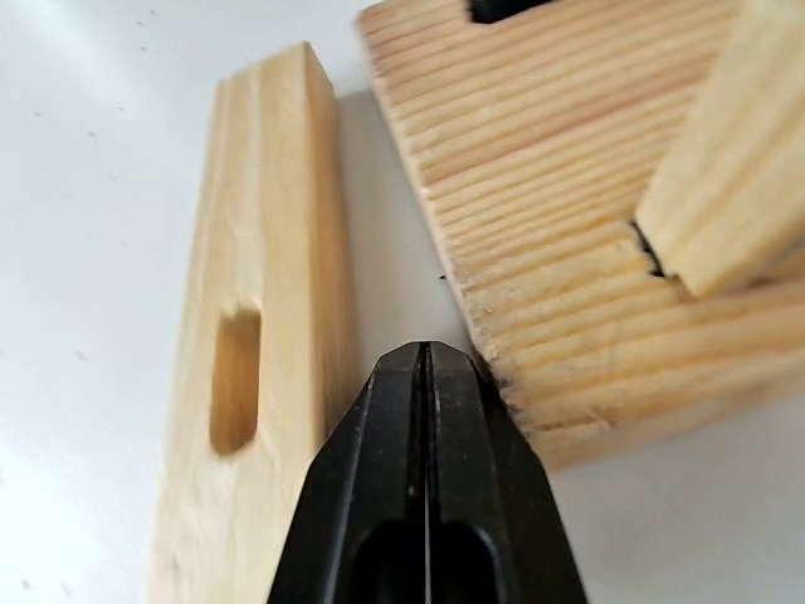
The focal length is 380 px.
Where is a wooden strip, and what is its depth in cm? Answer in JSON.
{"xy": [267, 364], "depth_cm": 8.4}
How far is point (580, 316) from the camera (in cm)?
7.6
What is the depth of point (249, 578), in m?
0.069
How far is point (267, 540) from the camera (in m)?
0.071
